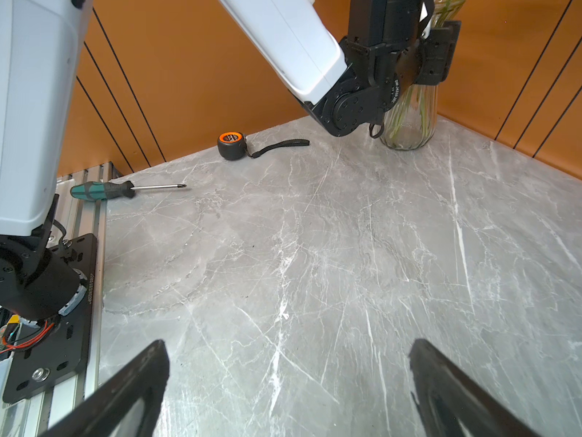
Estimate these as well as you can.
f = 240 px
<question>The spot at pixel 240,225: more than 90 centimetres from the lens or not?</question>
<answer>No.</answer>
<question>In this photo, does the spot at pixel 339,337 lie less than 64 centimetres from the point the shot was taken from?</question>
<answer>Yes.</answer>
<question>How much greater is the camera distance to the spot at pixel 200,19 than to the spot at pixel 19,89? [cm] Round it.</question>
<answer>30 centimetres.</answer>
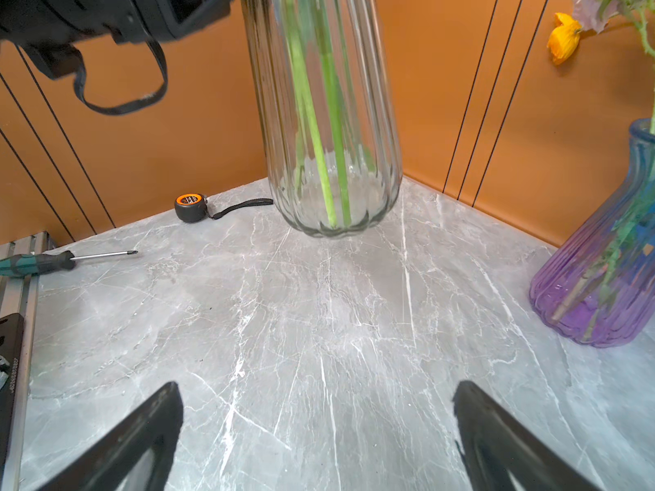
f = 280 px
<question>The spot at pixel 257,350: more than 20 centimetres from the lens or not?</question>
<answer>Yes.</answer>
<question>In this photo, does the spot at pixel 644,165 lie less than 60 centimetres from the point the shot was taken from?</question>
<answer>Yes.</answer>
